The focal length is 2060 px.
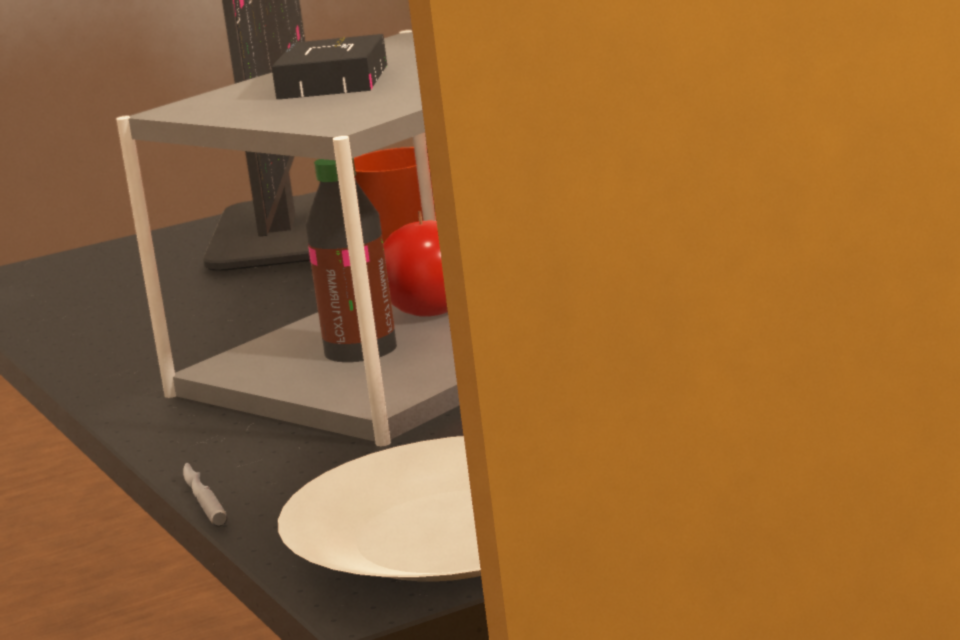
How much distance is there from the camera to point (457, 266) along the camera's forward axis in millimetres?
849

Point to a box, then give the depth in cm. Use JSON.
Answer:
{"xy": [329, 66], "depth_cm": 151.4}

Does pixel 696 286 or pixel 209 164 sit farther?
pixel 209 164

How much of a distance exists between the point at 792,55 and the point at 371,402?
601 mm

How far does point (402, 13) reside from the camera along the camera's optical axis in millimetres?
4692

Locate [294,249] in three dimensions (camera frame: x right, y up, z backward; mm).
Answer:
(-173, 66, -1920)

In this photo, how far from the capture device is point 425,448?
4.489 ft

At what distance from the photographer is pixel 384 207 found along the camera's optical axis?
1.795 metres

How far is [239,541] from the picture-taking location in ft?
4.302

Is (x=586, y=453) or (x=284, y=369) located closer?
(x=586, y=453)

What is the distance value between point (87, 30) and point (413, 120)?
11.281 ft

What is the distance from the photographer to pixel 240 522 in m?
1.340

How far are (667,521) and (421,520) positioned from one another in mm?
397

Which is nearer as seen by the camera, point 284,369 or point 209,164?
point 284,369

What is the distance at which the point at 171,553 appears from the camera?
326.3 centimetres

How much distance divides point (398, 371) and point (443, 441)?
6.95 inches

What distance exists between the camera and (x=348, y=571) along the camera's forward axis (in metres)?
1.191

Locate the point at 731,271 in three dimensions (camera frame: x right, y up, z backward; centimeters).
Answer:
(11.1, 2.1, -90.8)
